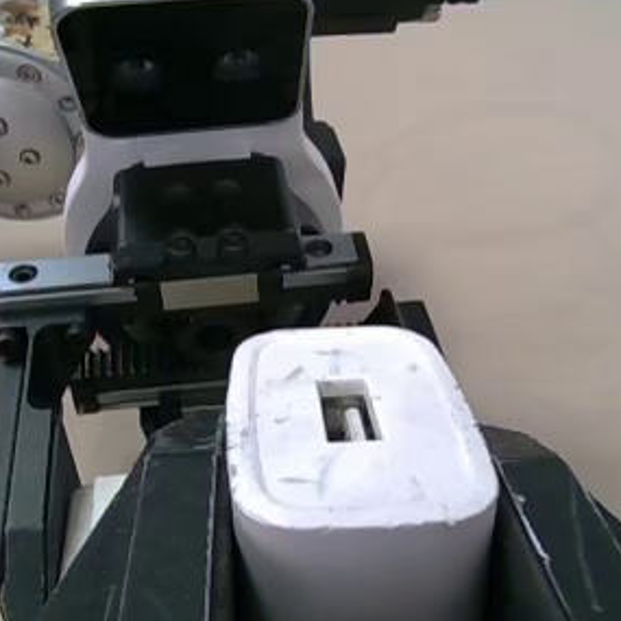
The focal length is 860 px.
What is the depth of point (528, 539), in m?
0.07
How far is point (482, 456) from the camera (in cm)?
7.3
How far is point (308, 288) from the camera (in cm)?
17.1
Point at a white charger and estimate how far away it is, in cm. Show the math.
Position in the image: (360, 471)
Endpoints: (250, 599), (482, 587)
Apparent span = sqrt((482 - 250)**2 + (599 - 587)**2) = 232 px
Physical span ~ 1.9 cm
Distance = focal length * physical span / apparent span = 860 * 1.9 / 232 = 7.0 cm
